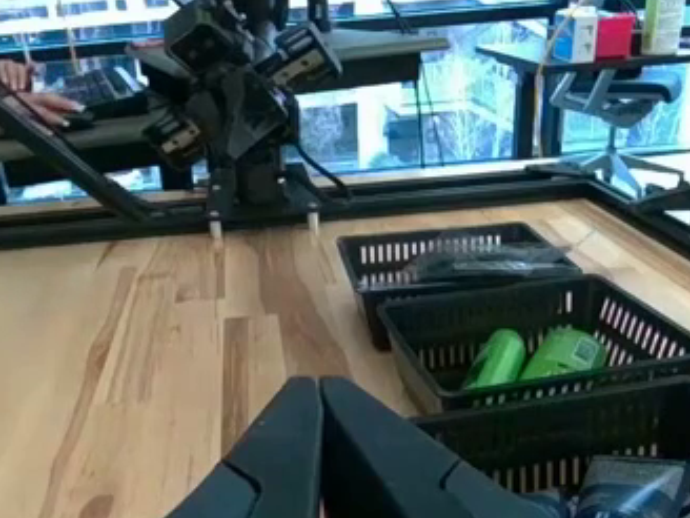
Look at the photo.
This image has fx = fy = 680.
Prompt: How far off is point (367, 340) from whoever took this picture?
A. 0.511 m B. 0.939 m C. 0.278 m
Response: A

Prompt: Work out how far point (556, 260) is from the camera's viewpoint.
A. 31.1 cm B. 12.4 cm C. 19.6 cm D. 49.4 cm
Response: D

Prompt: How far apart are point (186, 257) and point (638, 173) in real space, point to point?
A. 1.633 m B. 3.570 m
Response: B

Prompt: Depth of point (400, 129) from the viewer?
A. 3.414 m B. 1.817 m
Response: A

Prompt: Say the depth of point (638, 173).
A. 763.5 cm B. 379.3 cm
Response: B

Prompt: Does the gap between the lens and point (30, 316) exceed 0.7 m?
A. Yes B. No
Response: B

